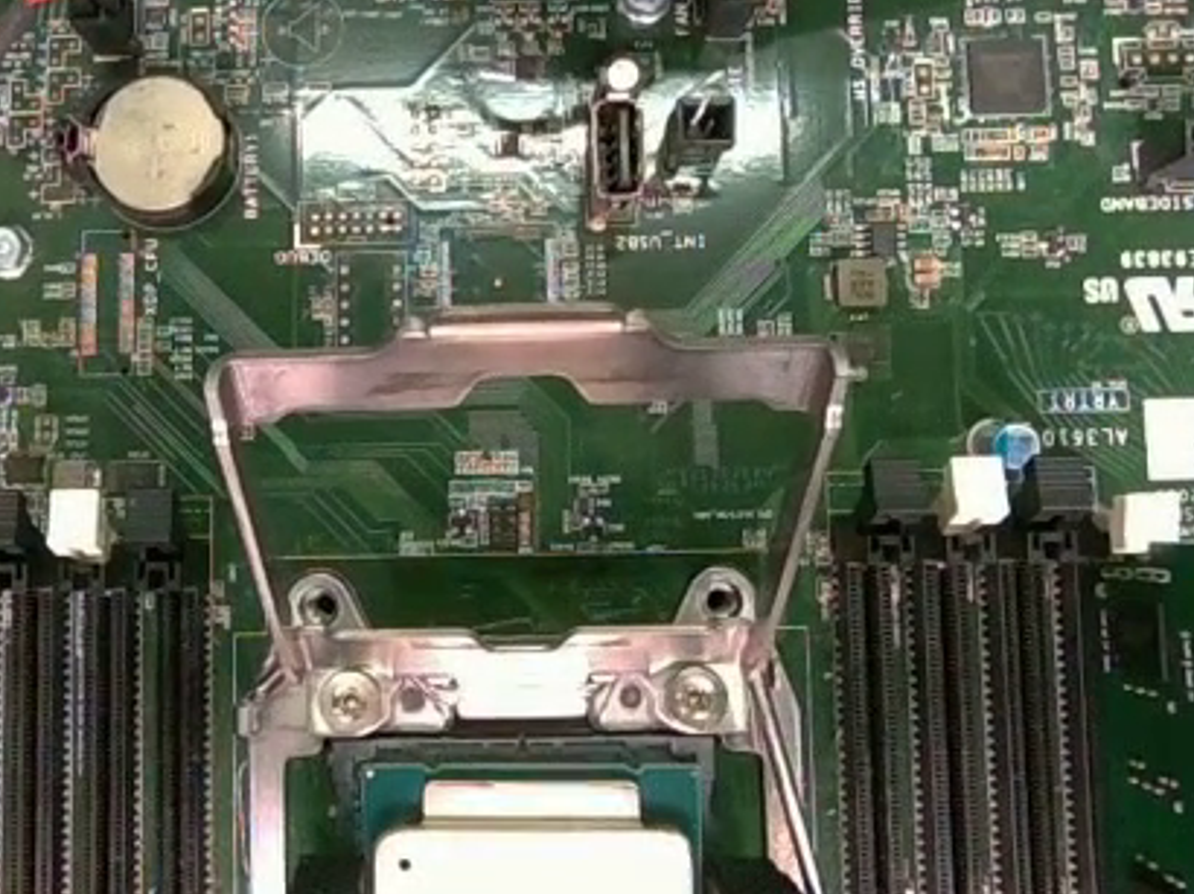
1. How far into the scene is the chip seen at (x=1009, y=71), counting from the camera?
0.166 m
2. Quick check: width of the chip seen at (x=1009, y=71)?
0.011 m
